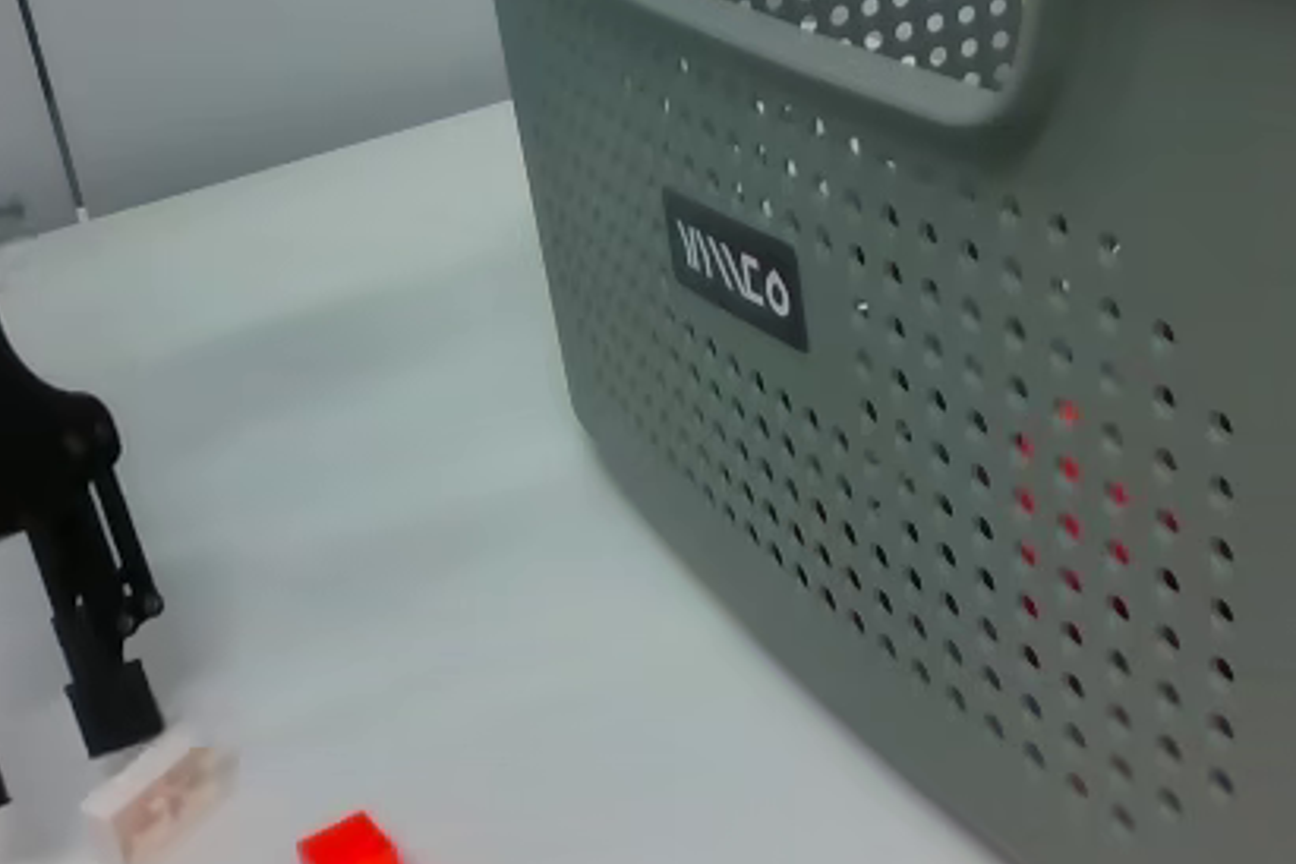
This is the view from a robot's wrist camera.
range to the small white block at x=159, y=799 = 43.0 cm
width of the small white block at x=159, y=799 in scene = 2.1 cm
